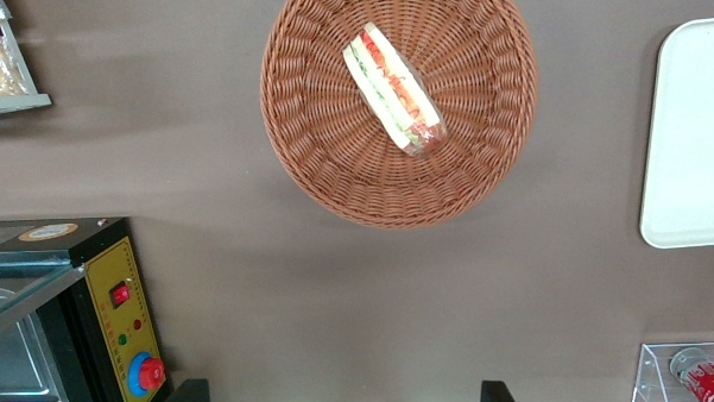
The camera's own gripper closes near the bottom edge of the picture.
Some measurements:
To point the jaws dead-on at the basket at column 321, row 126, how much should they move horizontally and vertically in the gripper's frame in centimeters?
Adjust 5.9 centimetres to the left and 12.0 centimetres up.
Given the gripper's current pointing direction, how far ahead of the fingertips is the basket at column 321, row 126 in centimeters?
Estimated 40.8 centimetres.
